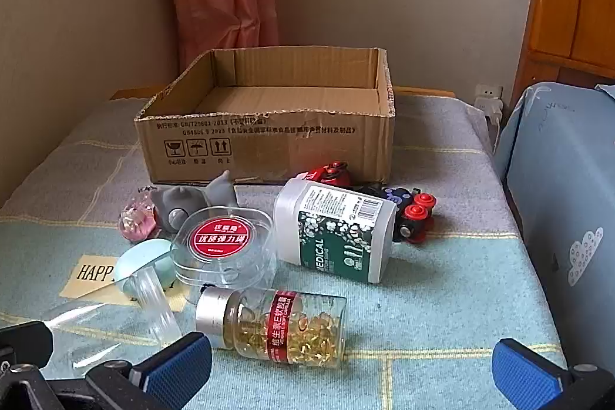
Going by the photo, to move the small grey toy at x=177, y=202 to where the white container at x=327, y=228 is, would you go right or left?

right

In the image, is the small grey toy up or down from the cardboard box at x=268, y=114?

down

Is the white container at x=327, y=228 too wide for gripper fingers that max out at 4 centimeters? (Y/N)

Y

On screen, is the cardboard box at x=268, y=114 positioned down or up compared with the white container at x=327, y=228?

up

